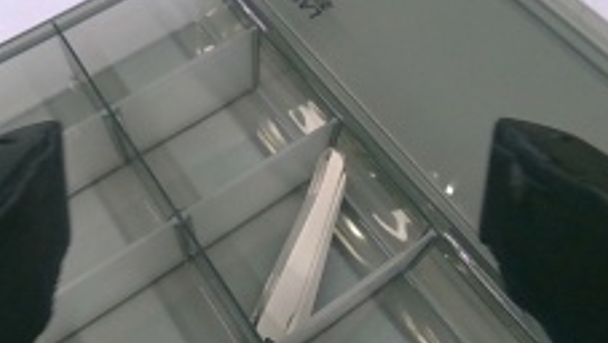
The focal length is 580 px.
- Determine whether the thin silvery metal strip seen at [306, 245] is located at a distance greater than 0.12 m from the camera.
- Yep.
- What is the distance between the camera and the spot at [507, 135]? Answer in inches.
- 3.7 in.
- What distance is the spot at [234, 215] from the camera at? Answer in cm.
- 21.3 cm.
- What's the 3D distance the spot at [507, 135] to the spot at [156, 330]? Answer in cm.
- 15.4 cm.
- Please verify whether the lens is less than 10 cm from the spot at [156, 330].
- Nope.
